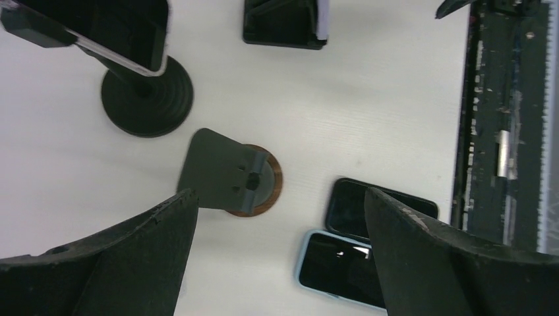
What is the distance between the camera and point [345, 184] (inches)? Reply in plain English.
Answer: Somewhere near 14.8 inches.
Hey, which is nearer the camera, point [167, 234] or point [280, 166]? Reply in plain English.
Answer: The nearer one is point [167, 234].
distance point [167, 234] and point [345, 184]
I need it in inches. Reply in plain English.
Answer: 11.6 inches or so.
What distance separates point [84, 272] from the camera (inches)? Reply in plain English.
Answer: I'd estimate 2.5 inches.
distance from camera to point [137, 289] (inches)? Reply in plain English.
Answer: Somewhere near 3.4 inches.
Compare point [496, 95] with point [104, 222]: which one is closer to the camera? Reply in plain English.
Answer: Point [104, 222] is closest.
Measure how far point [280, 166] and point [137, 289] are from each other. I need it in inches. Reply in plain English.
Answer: Best guess: 11.6 inches.
